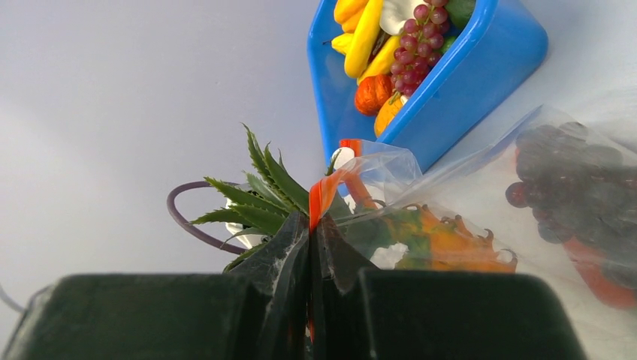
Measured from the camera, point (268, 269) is 81 mm away.
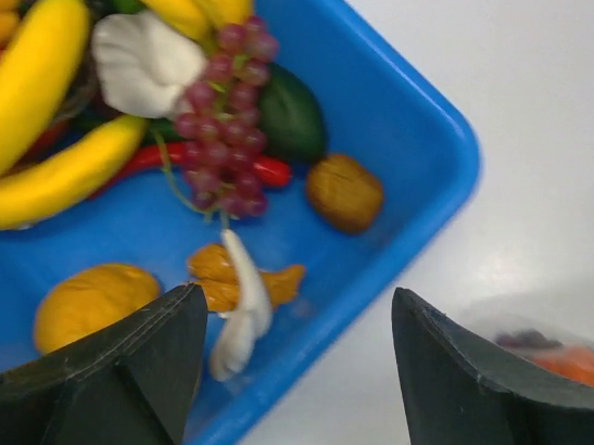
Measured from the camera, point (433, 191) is 301 mm away.
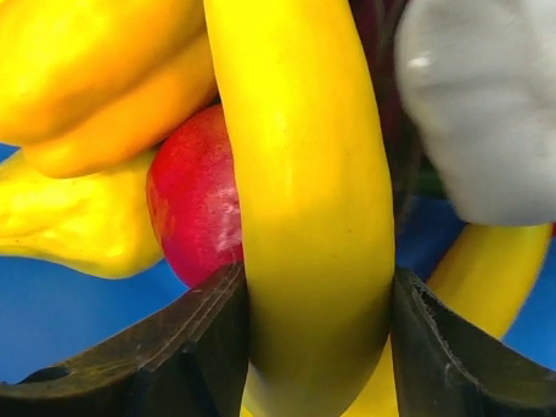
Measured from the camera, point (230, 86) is 118 mm away.
